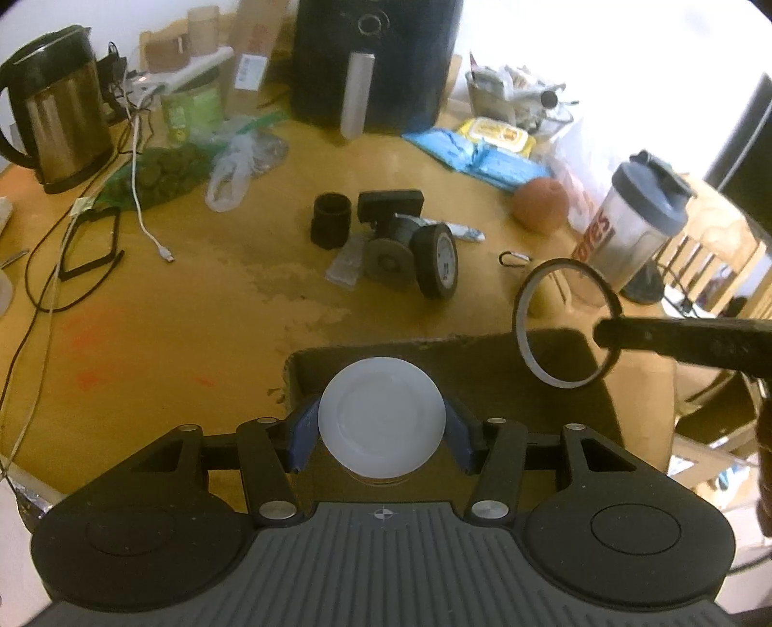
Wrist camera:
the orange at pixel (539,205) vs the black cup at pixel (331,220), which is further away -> The orange
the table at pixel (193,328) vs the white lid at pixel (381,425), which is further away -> The table
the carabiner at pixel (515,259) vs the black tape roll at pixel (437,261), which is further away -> The carabiner
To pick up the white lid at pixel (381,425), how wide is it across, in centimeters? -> About 4.9 centimeters
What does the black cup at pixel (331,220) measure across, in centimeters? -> About 4.0 centimeters
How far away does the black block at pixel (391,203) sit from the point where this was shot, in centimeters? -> About 35.9 centimeters
